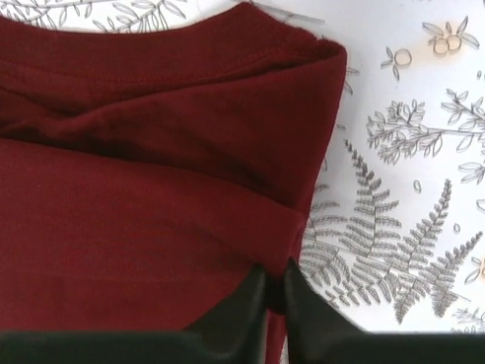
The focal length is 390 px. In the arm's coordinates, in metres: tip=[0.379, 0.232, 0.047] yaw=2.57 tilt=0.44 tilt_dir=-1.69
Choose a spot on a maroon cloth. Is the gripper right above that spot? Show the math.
Maroon cloth: pixel (142, 166)
Where the gripper would land: (275, 265)
Gap right in the picture ≈ -0.059 m
Gap up in the picture ≈ 0.031 m
Picture right, in the arm's axes = (cos(yaw), sin(yaw)) = (cos(2.57), sin(2.57)) = (-0.841, 0.541)
Picture up, in the arm's axes = (-sin(yaw), cos(yaw)) = (-0.541, -0.841)
Move = gap right × picture right + gap up × picture up = -0.059 × (-0.841, 0.541) + 0.031 × (-0.541, -0.841) = (0.033, -0.058) m
Target = tip + move = (0.379, 0.232) + (0.033, -0.058) = (0.412, 0.174) m
Length of the move = √(0.033² + (-0.058)²) = 0.067 m
Lined up (within 0.02 m)? 0.067 ≥ 0.02, so no
